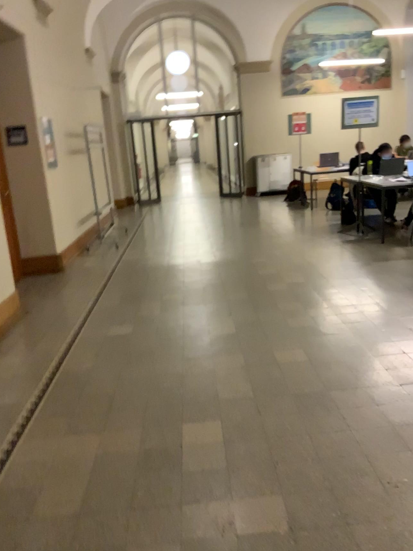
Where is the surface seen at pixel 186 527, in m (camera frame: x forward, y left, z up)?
(1.94, 0.07, -0.94)

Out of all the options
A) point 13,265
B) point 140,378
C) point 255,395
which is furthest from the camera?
point 13,265

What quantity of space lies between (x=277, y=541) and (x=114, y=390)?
1553mm

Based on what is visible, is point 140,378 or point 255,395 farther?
point 140,378

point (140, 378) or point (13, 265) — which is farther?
point (13, 265)

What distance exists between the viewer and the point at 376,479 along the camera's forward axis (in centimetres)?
209

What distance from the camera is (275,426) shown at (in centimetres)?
255

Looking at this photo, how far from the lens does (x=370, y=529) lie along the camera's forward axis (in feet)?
5.98

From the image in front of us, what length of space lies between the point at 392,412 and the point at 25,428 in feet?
6.26

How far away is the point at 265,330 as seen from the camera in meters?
3.84

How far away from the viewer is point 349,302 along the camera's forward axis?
4.26m

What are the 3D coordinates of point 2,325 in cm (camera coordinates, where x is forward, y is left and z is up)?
(434, 172, -42)

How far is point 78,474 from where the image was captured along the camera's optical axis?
233 cm

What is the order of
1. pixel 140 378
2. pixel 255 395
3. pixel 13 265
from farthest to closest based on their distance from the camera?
pixel 13 265
pixel 140 378
pixel 255 395

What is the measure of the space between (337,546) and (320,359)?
1560mm

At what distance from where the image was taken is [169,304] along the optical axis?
184 inches

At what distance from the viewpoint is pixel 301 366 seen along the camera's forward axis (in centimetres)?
318

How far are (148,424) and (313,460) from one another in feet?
2.93

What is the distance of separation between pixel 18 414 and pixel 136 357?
0.90 meters

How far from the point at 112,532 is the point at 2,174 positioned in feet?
11.3

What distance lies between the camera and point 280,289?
15.7ft

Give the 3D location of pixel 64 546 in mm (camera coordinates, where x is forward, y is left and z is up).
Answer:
(1910, 521, -993)
